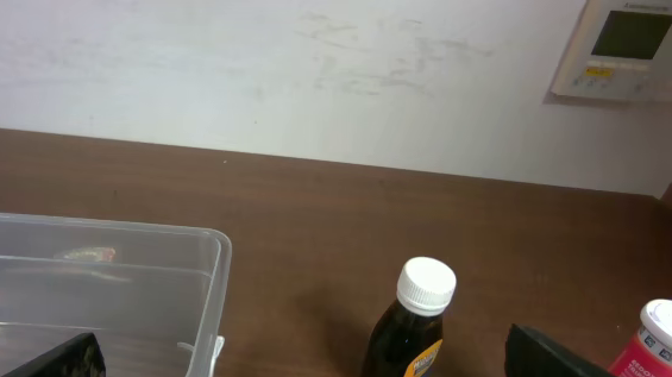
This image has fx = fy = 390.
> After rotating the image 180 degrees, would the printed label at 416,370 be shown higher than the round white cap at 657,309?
yes
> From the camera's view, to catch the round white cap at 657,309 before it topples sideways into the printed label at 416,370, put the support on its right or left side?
left
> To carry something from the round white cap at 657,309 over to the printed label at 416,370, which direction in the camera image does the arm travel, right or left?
left
